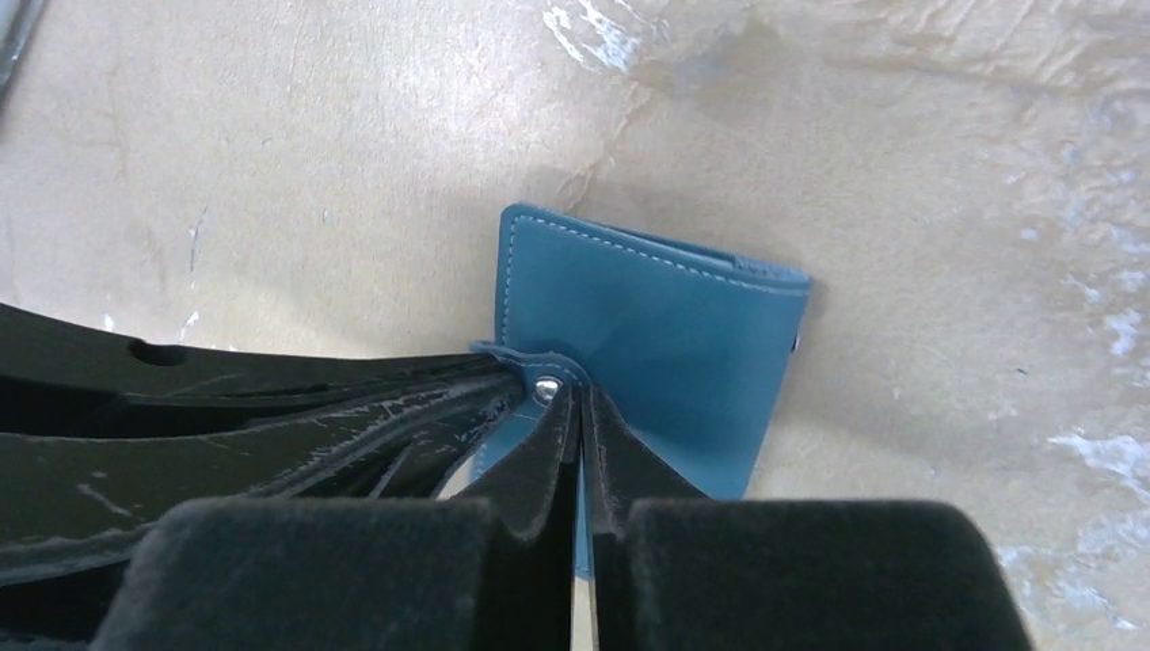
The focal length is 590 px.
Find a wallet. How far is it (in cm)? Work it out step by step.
Position in the image: (652, 318)
Endpoints: (496, 321), (779, 389)
Size in the image = √((779 − 496)² + (389 − 321)²) = 291 px
Real size ≈ 7.6 cm
Distance = focal length × real size / size in the image = 590 × 7.6 / 291 = 15.4 cm
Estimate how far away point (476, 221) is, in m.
0.166
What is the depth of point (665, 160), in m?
0.142
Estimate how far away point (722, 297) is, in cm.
13.4
